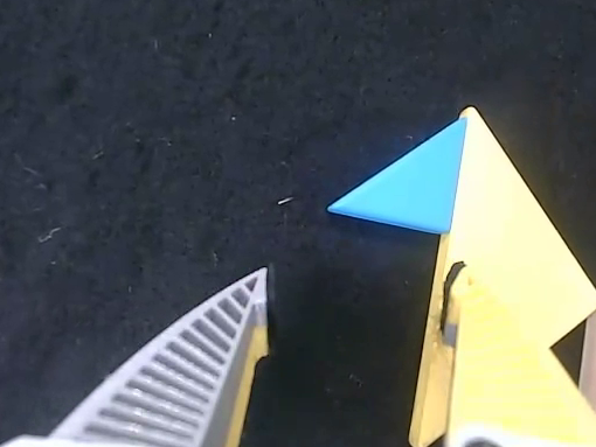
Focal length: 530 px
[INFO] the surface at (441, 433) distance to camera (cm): 14.7
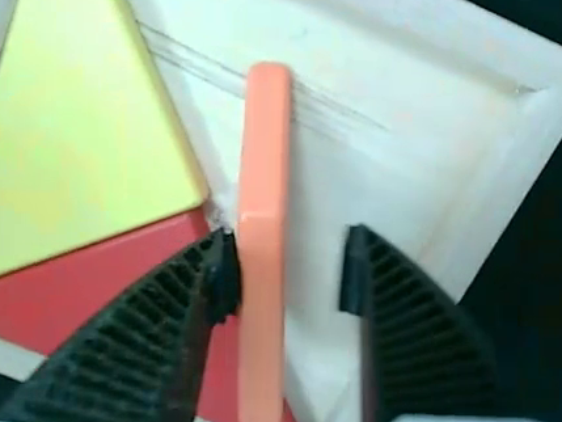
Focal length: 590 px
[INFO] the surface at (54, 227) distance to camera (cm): 13.7
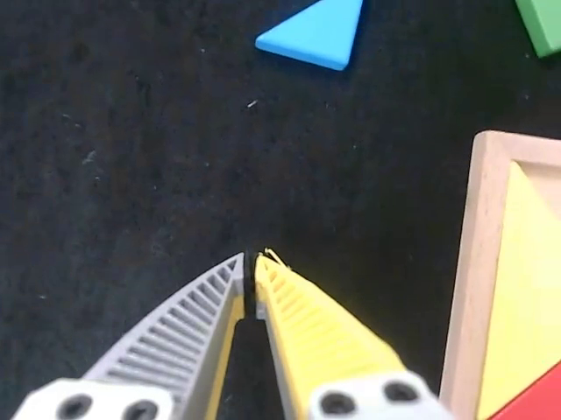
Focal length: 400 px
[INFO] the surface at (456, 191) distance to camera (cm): 14.9
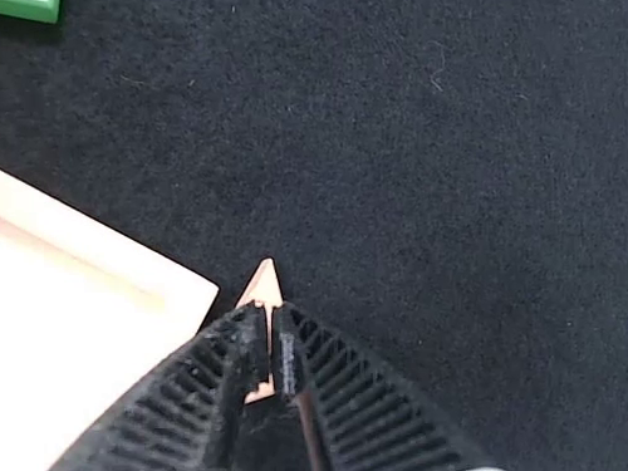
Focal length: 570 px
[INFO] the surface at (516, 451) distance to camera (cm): 18.0
